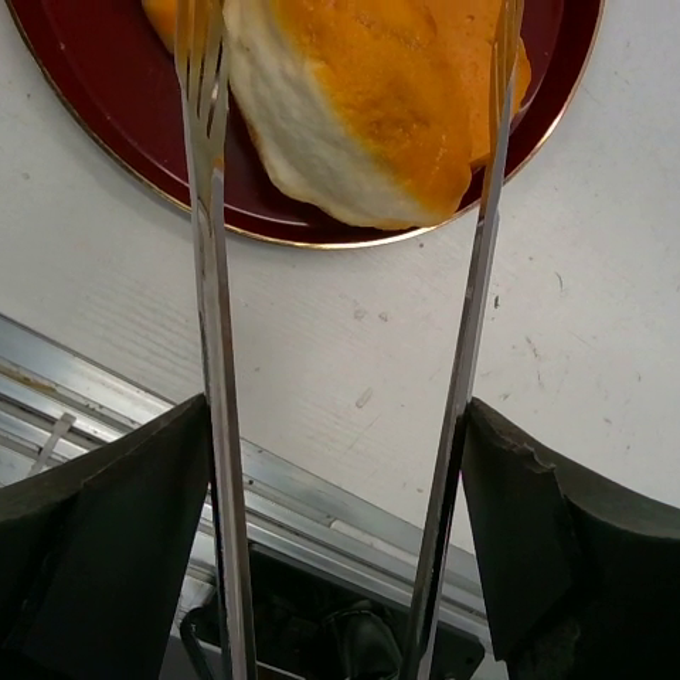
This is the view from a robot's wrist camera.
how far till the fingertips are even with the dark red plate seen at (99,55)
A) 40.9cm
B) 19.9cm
B
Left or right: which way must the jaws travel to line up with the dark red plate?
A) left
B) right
A
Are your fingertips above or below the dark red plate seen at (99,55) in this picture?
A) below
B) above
A
